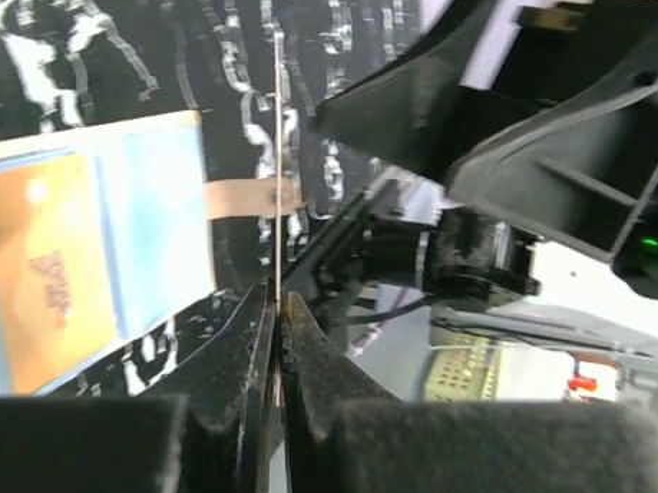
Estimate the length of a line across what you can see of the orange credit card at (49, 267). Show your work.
True size ~ 8.5 cm
Opposite edges: (27, 165), (71, 368)
Size in pixels = sqrt((71 - 27)**2 + (368 - 165)**2) = 208 px
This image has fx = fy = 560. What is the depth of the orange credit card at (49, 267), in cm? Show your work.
Distance from the camera = focal length * true size / size in pixels = 560 * 8.5 / 208 = 22.9 cm
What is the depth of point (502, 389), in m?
0.84
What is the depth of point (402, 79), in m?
0.25
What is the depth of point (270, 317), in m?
0.12
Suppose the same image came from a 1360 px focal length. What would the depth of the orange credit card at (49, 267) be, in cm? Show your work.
Distance from the camera = focal length * true size / size in pixels = 1360 * 8.5 / 208 = 55.6 cm
